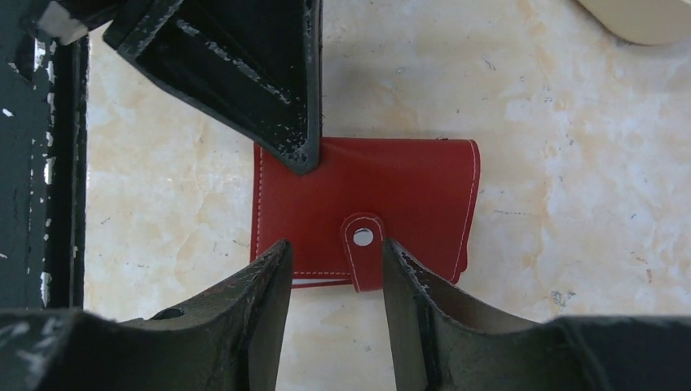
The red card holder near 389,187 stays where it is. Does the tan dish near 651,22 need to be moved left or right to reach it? left
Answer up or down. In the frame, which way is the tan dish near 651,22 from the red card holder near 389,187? up
